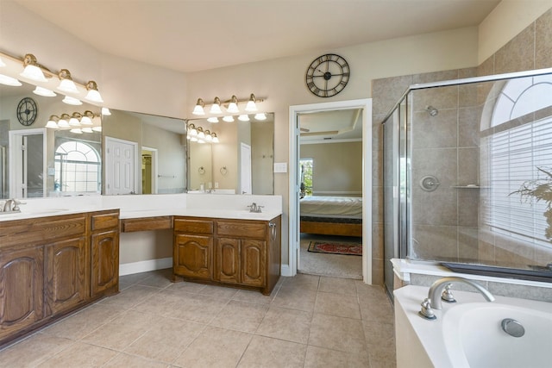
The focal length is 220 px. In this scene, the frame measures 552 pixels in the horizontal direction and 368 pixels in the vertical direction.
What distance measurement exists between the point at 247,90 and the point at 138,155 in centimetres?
159

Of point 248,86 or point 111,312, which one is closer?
point 111,312

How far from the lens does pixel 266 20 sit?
80.4 inches

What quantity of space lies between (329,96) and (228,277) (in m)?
2.29

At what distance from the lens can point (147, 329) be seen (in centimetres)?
168

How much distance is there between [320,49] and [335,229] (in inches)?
113

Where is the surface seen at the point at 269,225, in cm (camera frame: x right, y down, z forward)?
(-7, 42, 219)

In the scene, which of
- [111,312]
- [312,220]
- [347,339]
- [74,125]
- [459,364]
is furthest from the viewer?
[312,220]

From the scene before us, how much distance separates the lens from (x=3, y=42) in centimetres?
178

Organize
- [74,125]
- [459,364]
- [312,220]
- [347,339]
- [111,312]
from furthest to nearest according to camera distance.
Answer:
[312,220] > [74,125] > [111,312] > [347,339] > [459,364]

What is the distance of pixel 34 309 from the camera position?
1585 mm

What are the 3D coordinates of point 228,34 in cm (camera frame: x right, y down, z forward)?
(-49, -155, 225)

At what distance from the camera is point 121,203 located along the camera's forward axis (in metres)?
2.63

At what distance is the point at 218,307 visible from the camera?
1986 mm

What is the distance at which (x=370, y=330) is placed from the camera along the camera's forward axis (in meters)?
1.68

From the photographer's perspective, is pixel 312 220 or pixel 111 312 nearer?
pixel 111 312

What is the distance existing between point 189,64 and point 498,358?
12.0 ft

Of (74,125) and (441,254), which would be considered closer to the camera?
(441,254)

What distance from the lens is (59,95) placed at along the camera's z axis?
2.17m

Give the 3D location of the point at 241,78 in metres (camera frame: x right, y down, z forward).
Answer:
(-0.44, -1.36, 2.81)

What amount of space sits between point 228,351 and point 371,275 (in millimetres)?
1697

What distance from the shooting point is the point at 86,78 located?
2424mm

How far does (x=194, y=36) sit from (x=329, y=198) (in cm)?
380
